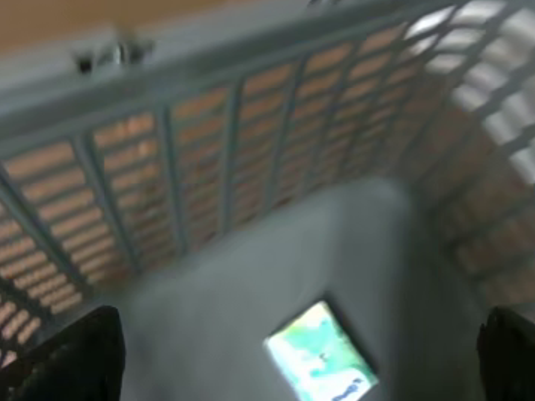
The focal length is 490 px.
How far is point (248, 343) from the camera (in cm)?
38.2
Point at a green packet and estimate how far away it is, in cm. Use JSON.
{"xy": [319, 361], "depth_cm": 38.2}
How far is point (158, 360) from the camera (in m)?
0.36
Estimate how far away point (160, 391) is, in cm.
35.6
